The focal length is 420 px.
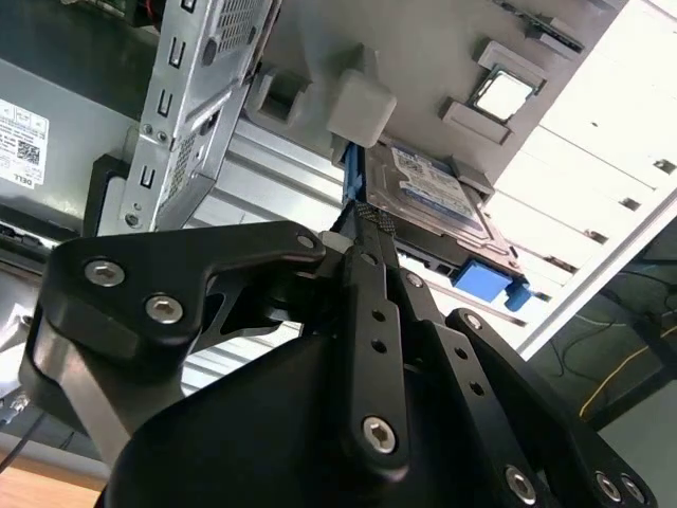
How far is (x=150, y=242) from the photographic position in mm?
86

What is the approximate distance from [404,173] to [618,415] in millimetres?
1971

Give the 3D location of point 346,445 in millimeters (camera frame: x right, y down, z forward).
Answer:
(1, 28, 60)

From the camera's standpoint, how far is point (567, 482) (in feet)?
0.26

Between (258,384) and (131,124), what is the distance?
0.17 m

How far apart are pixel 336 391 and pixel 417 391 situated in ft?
0.08

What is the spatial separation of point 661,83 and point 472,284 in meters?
0.25

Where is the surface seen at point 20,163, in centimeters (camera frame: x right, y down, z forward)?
(-16.0, -4.5, 21.0)

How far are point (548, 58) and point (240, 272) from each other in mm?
316

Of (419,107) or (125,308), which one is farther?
(419,107)

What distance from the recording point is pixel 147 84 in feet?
0.77

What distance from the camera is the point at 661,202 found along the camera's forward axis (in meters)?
0.38

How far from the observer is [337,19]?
1.000 ft

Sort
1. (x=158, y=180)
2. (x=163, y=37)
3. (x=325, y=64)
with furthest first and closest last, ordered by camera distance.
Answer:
(x=325, y=64), (x=158, y=180), (x=163, y=37)

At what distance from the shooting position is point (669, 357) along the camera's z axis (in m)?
1.32

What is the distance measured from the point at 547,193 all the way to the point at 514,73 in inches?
4.72

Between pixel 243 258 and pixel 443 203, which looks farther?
pixel 443 203

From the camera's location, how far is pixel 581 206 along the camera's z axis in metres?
0.38

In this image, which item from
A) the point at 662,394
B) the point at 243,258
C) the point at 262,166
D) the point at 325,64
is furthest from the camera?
the point at 662,394

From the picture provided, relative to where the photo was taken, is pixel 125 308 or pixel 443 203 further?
pixel 443 203

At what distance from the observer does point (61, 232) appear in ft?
0.75

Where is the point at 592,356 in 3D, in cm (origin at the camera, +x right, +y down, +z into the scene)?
(97.9, 39.7, 158.8)

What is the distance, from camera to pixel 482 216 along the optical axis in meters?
0.29
